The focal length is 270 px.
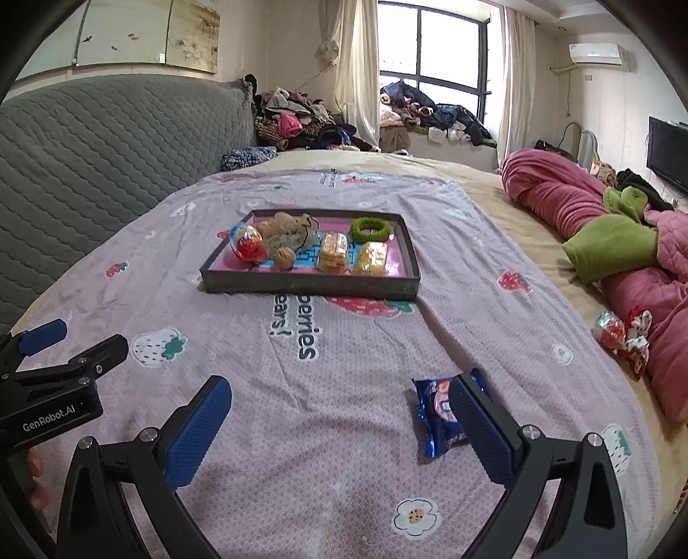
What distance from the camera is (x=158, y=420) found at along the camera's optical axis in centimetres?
17.5

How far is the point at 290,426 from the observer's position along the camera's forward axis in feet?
0.615

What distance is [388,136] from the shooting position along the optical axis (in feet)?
7.459

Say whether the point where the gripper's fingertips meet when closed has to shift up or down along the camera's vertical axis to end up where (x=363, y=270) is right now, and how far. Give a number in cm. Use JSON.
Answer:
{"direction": "up", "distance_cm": 7.5}

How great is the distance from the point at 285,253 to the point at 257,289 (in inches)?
2.64

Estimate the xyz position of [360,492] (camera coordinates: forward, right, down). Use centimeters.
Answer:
(14.7, 1.3, 13.2)

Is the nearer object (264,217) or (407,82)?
(264,217)

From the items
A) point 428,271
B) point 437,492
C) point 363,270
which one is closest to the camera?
point 437,492

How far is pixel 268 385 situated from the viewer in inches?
8.74

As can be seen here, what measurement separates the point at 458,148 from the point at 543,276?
8.786 feet

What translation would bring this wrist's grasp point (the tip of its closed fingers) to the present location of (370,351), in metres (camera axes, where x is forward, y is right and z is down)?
(0.129, 0.028, 0.014)

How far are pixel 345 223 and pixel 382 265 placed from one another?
0.201 meters

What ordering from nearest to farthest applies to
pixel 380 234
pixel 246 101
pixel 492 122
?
pixel 380 234
pixel 246 101
pixel 492 122

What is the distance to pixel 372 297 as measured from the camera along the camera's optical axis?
34.0 cm

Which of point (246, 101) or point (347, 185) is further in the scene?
point (246, 101)

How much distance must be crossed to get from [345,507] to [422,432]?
84 mm

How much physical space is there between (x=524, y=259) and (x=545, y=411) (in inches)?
14.02

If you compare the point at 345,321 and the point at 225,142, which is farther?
the point at 225,142

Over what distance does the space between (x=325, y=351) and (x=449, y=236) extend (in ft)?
1.221

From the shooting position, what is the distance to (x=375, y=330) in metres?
0.285

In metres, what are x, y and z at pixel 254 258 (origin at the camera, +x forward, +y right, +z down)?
(0.383, -0.133, -0.065)

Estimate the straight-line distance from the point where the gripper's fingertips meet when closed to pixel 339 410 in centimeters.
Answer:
8.9

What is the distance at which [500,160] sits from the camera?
2.191 m

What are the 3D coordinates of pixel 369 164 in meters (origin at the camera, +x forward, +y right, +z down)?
(1.134, 0.133, -0.651)

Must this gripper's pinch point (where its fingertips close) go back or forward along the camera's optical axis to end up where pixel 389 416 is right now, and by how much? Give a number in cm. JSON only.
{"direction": "forward", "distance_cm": 6.8}

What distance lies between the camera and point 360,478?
15.5 centimetres

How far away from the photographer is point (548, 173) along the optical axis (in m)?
0.599
